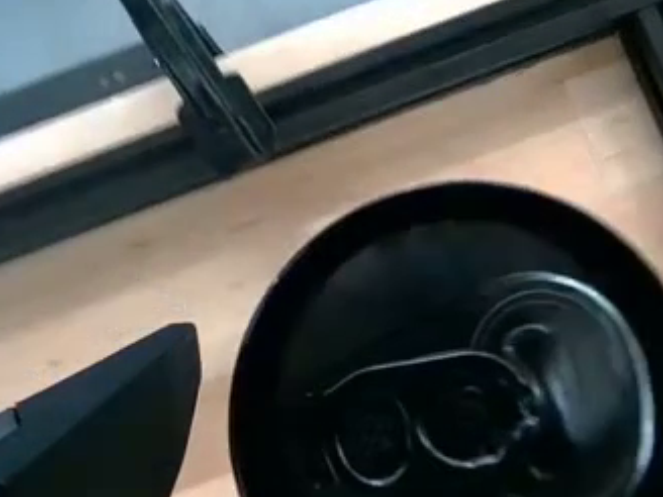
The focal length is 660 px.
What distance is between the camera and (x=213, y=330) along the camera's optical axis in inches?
9.32

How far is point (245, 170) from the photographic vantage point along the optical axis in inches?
9.36

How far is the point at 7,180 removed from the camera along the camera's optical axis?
0.796ft

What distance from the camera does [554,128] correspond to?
22.8cm

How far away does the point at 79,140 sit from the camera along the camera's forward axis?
24.2 cm

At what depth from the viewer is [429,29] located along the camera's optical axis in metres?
0.219

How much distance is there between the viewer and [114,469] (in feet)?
0.265

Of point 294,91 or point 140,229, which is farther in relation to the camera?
point 140,229

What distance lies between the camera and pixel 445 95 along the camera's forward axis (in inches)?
9.05

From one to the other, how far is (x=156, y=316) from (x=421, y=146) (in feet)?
0.367

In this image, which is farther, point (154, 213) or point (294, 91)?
point (154, 213)

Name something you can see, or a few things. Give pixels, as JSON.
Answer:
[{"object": "black-topped pale tall can", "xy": [465, 394]}]

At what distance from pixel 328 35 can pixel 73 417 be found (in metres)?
0.185

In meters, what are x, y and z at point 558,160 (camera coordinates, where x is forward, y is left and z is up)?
(0.227, -0.081, 0.031)

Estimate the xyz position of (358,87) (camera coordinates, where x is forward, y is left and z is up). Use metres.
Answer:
(0.222, -0.010, 0.055)

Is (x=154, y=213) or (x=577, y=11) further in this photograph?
(x=154, y=213)

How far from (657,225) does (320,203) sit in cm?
12.0

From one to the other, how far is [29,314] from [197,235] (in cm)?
6.7
